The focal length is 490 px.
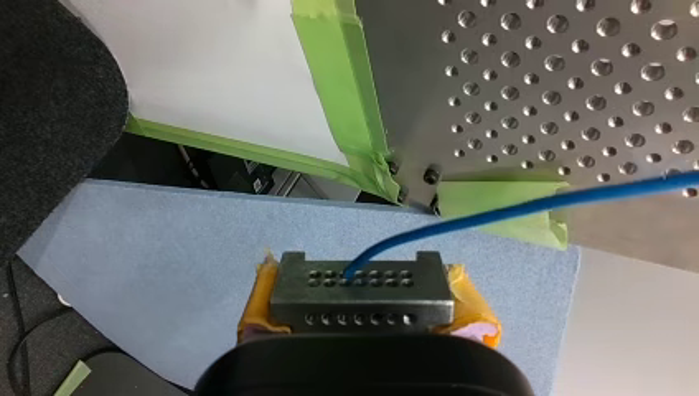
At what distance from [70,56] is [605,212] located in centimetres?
43.1

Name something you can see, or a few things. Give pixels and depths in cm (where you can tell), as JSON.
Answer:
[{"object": "blue mat", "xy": [165, 264], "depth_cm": 52.9}, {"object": "blue cable", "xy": [510, 212]}]

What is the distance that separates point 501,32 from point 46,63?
378 millimetres

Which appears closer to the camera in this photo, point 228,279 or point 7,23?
point 7,23

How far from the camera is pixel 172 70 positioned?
38.8 cm

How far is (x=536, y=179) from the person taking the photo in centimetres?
29.5

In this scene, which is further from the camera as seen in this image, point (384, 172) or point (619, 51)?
point (384, 172)

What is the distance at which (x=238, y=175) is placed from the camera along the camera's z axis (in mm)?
946

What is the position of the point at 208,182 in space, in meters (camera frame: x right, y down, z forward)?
(-0.262, -0.054, 0.907)

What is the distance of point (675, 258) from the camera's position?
29.5 centimetres

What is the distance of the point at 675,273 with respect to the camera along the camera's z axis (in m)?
0.310

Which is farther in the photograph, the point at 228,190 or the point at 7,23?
the point at 228,190

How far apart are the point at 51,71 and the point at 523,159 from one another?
38.6 cm

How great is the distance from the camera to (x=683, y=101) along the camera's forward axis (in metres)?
0.217

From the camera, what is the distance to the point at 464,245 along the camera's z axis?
384 millimetres

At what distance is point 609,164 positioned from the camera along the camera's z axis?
0.262 metres

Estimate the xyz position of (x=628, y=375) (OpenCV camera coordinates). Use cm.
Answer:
(23.7, 14.0, 42.6)

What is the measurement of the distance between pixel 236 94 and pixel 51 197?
0.661 ft
